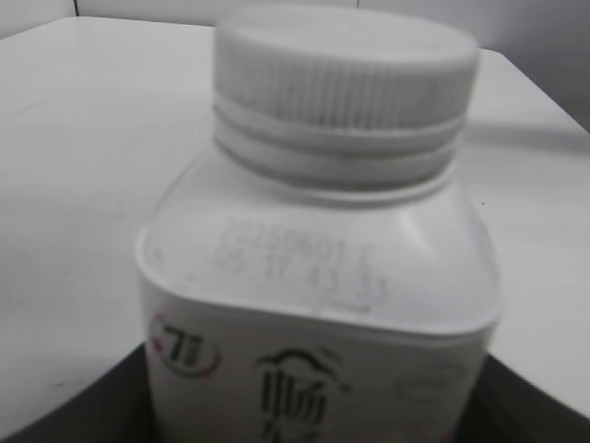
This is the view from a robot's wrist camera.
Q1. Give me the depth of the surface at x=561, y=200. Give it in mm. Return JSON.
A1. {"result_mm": 246}

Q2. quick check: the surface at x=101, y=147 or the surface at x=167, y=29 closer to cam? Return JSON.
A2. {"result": "surface at x=101, y=147"}

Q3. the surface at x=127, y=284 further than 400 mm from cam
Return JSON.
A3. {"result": false}

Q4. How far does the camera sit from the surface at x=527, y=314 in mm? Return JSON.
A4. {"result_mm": 170}

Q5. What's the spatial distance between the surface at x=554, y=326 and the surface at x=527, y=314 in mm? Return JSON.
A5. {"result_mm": 9}

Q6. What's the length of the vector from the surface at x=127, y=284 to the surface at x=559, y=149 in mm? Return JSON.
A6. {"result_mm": 281}

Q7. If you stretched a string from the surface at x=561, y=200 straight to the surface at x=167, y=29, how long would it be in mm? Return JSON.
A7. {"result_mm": 399}

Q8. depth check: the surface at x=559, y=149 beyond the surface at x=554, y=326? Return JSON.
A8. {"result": true}

